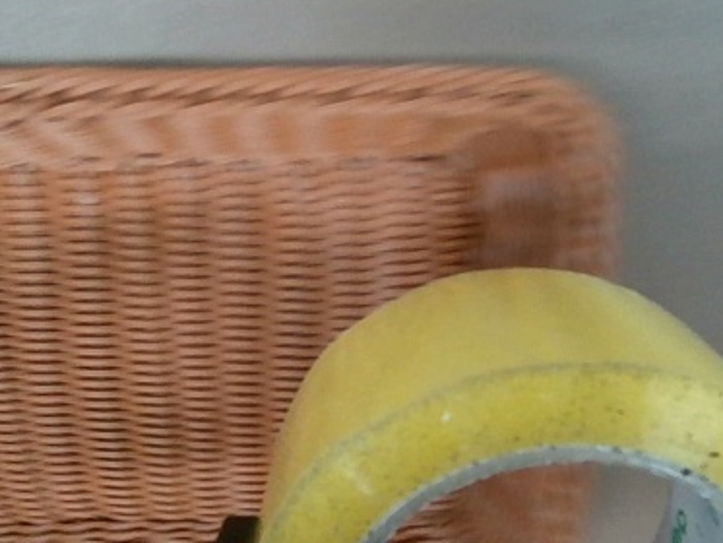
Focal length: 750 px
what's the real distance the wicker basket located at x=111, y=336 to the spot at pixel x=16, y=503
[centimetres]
10.0 centimetres
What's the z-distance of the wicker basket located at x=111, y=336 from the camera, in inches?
12.5 inches
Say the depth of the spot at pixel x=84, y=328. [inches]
12.4 inches
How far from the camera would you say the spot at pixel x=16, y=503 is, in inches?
13.4 inches
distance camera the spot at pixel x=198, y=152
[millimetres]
283 millimetres
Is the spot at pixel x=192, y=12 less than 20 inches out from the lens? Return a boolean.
true
